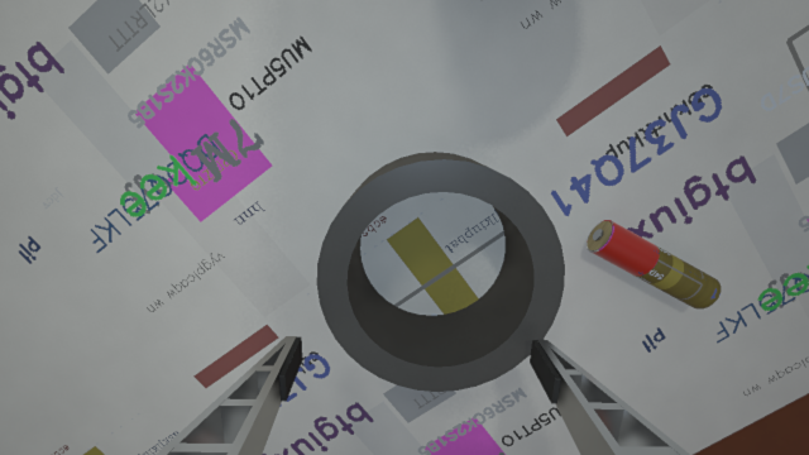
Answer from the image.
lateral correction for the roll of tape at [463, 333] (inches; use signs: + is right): 1
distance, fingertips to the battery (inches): 5
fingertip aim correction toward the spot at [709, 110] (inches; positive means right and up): [6, 4]
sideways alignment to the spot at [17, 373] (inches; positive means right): -9
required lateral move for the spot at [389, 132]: left
